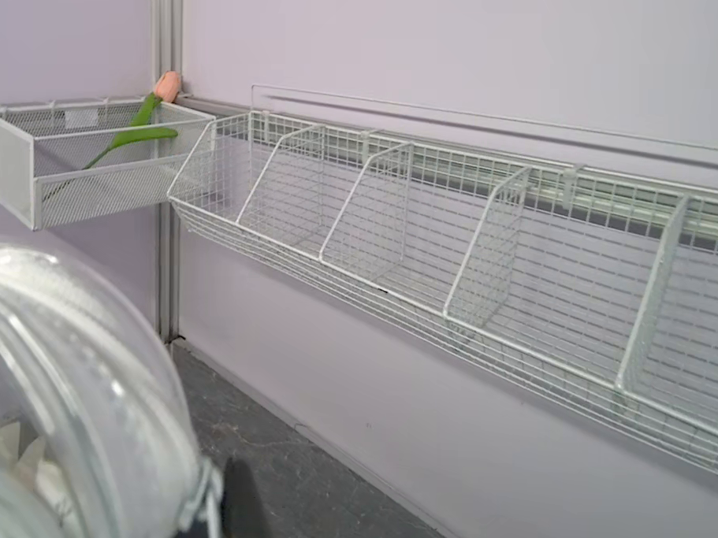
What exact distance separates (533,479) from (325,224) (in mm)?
321

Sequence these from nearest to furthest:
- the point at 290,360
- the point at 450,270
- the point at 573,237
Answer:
the point at 573,237 < the point at 450,270 < the point at 290,360

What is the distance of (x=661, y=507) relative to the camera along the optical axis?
1.843 feet

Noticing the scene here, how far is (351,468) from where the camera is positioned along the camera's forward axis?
743 mm

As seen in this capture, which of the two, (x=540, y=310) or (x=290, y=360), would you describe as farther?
(x=290, y=360)

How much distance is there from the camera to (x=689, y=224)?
47.6cm

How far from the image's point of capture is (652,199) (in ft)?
1.58

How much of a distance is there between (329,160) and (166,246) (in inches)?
14.44

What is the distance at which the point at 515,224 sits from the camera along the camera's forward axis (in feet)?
1.82

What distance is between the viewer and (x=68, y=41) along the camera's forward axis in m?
0.62

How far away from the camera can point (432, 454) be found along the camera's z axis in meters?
0.68

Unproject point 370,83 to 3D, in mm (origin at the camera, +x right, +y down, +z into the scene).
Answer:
(10, -190, 586)

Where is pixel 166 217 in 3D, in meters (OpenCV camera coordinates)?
(-0.322, -0.078, 0.841)

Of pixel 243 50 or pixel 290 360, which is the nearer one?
pixel 243 50

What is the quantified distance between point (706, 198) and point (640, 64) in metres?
0.10

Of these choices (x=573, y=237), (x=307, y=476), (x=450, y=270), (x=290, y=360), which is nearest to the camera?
(x=573, y=237)

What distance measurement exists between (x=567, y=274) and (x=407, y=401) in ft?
0.78

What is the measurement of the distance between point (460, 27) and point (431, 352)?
1.072 feet

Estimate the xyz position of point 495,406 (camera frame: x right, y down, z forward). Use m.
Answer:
(0.127, 0.127, 0.627)

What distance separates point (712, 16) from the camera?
431 millimetres

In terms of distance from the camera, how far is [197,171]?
701mm

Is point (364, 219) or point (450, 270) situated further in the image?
point (364, 219)

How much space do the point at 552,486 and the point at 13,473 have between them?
613mm
